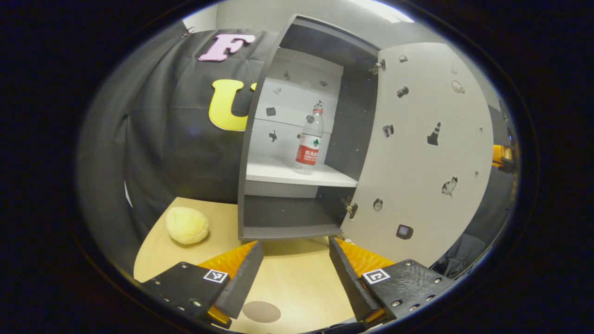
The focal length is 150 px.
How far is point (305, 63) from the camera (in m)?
0.504
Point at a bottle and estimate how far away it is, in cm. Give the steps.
Location: (310, 137)
Edge pixels: (298, 134), (321, 139)
Apparent size = √((321 − 298)² + (139 − 134)²) = 24 px
Real size ≈ 6.8 cm
Distance = focal length × real size ÷ apparent size = 150 × 6.8 ÷ 24 = 42.5 cm
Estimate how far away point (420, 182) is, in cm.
23.4
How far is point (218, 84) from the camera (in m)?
0.523
